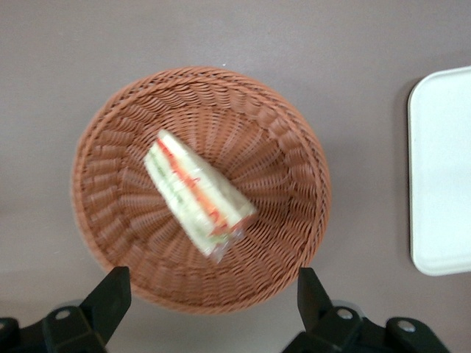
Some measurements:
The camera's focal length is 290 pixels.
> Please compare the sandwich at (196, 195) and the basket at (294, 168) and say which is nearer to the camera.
The sandwich is closer.
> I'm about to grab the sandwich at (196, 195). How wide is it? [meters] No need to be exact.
That'd be about 0.06 meters.
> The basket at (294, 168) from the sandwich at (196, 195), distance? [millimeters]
It comes to 130 millimeters.
